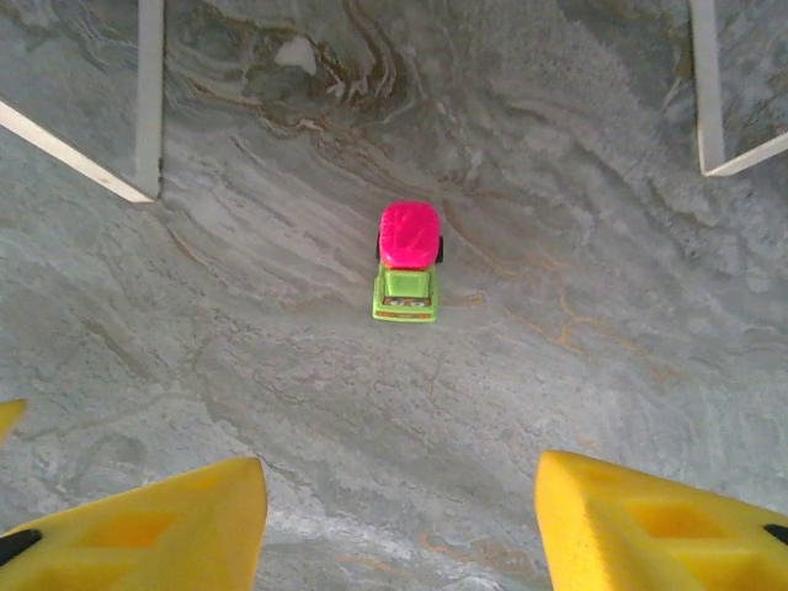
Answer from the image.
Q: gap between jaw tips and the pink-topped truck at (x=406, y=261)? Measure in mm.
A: Approximately 119 millimeters.
